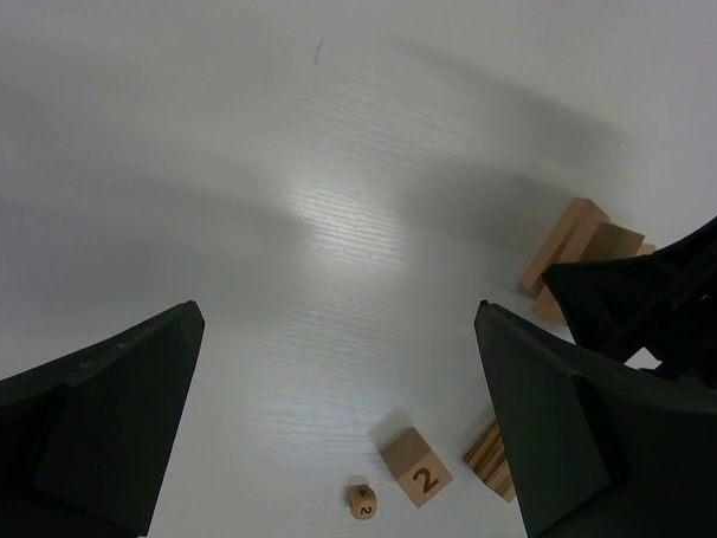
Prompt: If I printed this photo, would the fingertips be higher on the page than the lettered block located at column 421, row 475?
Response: yes

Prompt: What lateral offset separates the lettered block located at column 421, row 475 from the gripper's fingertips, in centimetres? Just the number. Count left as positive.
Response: -4.8

